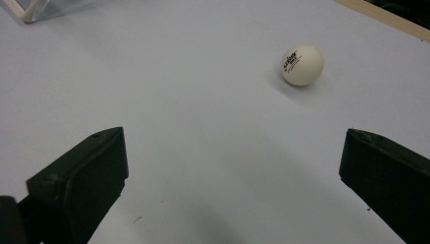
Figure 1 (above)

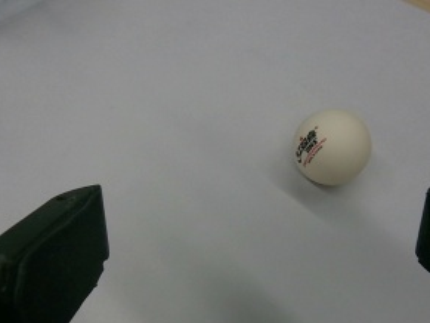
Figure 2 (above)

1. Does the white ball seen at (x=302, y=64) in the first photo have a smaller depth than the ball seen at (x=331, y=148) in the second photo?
Nope.
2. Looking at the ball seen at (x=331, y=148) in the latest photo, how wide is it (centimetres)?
3.7 centimeters.
